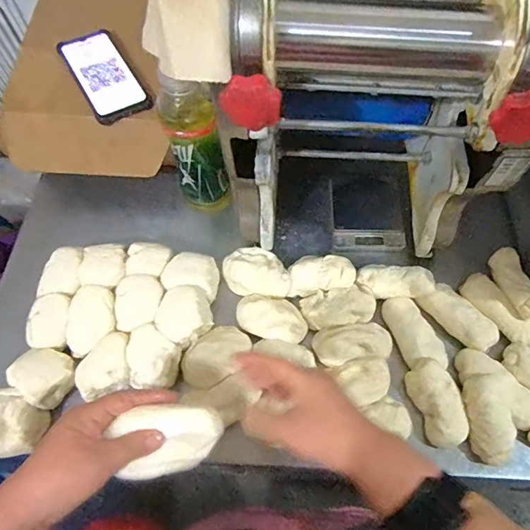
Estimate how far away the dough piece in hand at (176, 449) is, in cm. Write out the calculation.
Edge pixels: (108, 437), (216, 412)
True size parallel to the image plane ≈ 10.0 cm
Size in the image = √((216 − 108)² + (437 − 412)²) = 111 px
Focal length ≈ 440 px
Depth = focal length × true size ÷ size in the image = 440 × 10.0 ÷ 111 = 39.6 cm
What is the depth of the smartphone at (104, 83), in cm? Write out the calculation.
Edge pixels: (82, 37), (129, 116)
True size parallel to the image plane ≈ 13.4 cm
Size in the image = √((129 − 82)² + (116 − 37)²) = 92 px
Depth = focal length × true size ÷ size in the image = 440 × 13.4 ÷ 92 = 64.1 cm
